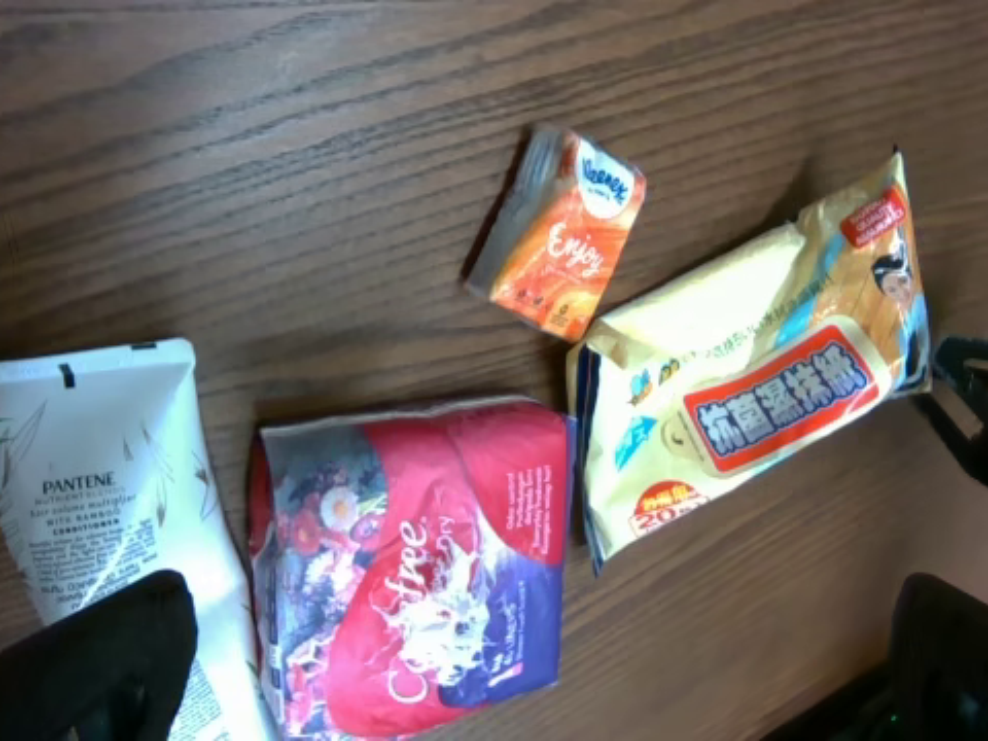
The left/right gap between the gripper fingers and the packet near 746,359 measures 11 cm right.
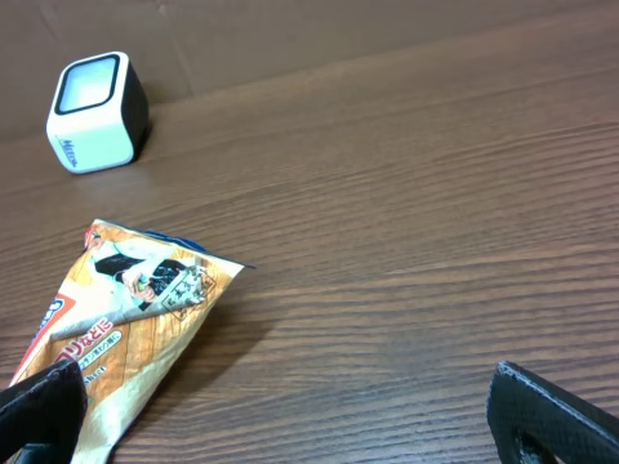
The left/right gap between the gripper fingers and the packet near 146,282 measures 7 cm left.
